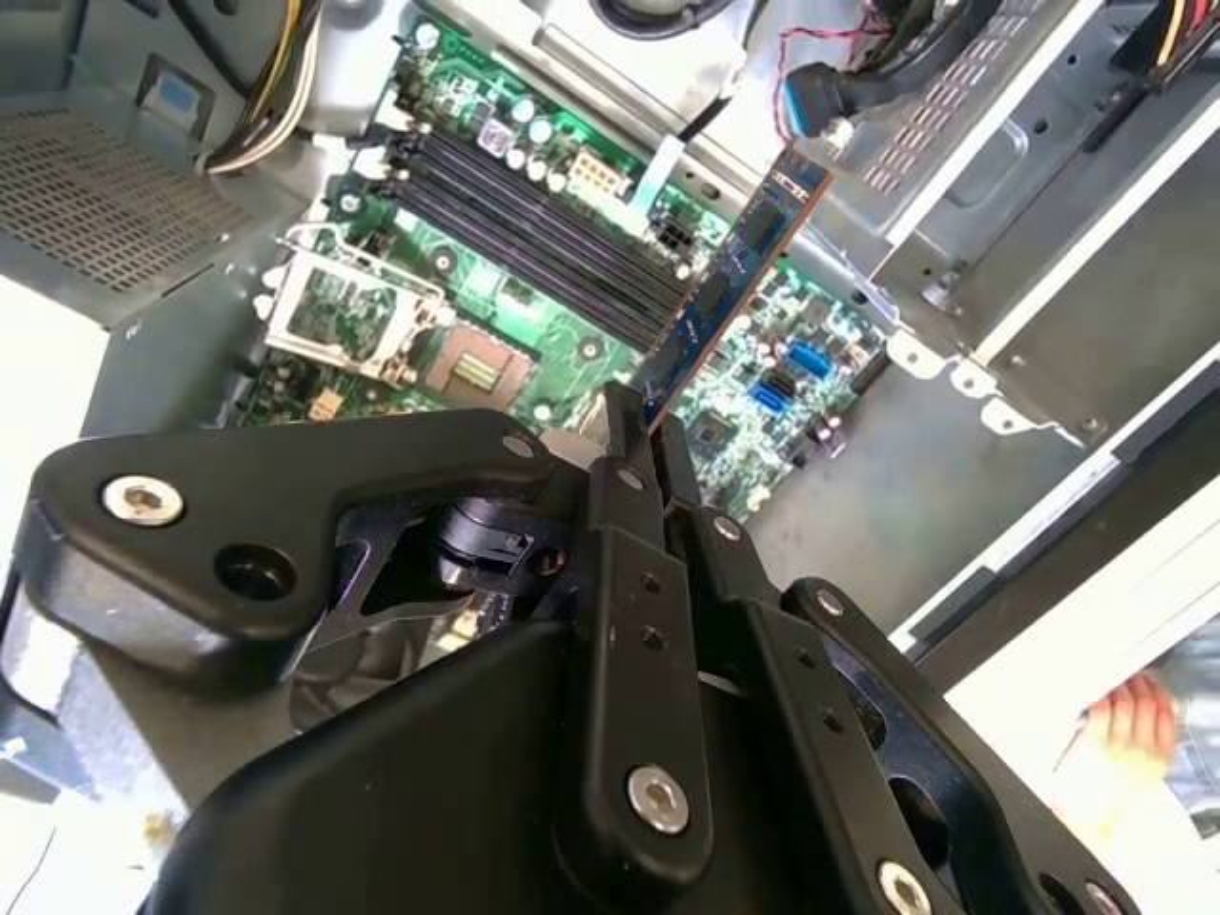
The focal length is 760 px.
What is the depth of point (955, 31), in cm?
21.0
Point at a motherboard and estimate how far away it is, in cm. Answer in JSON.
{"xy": [763, 382], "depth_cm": 35.0}
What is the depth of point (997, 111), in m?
0.180
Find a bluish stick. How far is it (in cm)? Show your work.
Location: (734, 286)
Endpoints: (651, 399), (810, 160)
Size in the image = √((810 − 651)² + (399 − 160)²) = 287 px
True size ≈ 5.4 cm
Depth = focal length × true size ÷ size in the image = 760 × 5.4 ÷ 287 = 14.3 cm
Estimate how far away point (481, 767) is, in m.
0.066
